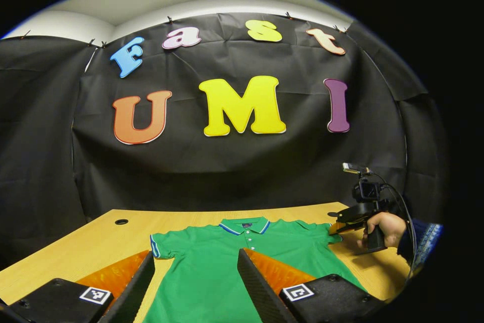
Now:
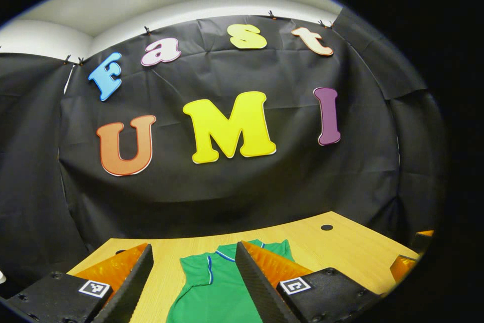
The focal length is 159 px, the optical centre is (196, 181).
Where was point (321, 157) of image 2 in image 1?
[330, 144]
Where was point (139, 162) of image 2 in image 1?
[151, 132]
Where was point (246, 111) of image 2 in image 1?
[259, 92]
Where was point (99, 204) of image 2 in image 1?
[105, 174]
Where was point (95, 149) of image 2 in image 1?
[110, 119]
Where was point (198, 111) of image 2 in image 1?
[213, 89]
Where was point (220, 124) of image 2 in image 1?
[234, 101]
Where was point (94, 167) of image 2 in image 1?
[106, 135]
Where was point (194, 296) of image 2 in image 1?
[192, 266]
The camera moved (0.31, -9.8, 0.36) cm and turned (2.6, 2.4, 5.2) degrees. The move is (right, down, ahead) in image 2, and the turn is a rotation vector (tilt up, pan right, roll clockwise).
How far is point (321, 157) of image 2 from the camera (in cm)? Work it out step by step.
Match in image 1: (330, 144)
Lens distortion: too large to triangulate
Estimated depth ≈ 53.0 cm
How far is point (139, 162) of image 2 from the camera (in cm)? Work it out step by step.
Match in image 1: (151, 132)
Lens distortion: too large to triangulate
Estimated depth ≈ 63.6 cm
